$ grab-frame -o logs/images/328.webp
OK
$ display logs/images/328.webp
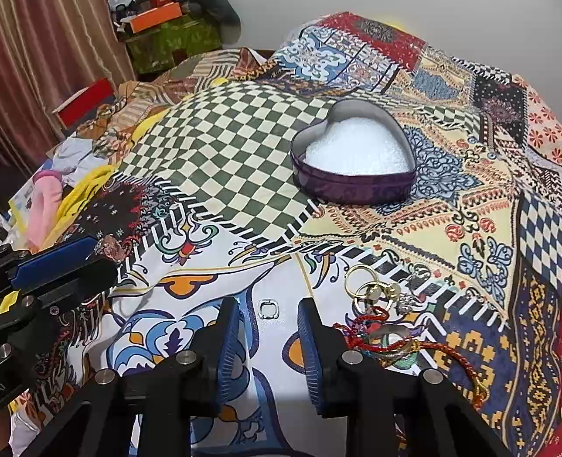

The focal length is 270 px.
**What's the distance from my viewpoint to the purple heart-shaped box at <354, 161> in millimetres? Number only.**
203

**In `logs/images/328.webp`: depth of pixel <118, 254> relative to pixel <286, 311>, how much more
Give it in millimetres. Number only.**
48

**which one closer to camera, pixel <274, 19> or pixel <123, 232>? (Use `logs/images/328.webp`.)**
pixel <123, 232>

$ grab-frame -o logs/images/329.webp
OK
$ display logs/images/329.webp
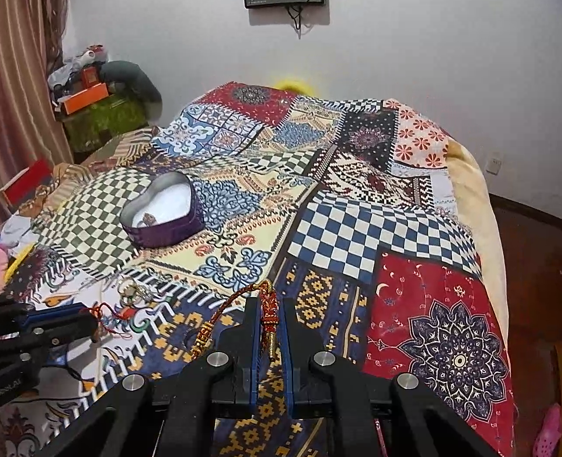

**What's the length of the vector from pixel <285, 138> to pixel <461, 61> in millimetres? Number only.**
1137

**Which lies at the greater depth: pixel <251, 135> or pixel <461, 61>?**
pixel <461, 61>

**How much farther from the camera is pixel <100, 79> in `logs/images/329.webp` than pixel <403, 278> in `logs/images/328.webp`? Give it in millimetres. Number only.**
1015

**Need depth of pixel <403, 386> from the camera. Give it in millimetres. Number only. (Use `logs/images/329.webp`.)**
63

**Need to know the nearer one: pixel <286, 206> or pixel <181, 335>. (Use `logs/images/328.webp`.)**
pixel <181, 335>

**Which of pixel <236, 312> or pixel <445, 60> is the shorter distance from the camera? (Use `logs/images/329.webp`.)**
pixel <236, 312>

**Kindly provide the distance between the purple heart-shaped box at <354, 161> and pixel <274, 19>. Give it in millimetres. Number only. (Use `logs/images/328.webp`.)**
1529

